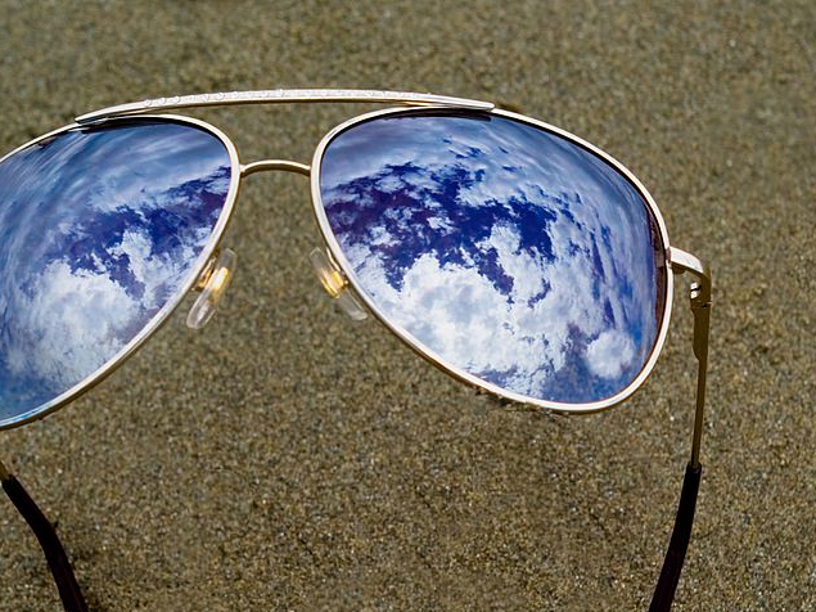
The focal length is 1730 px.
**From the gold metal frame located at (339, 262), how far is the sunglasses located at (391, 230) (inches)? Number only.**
0.6

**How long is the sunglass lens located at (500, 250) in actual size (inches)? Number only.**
2.6

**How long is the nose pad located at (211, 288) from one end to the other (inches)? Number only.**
0.6

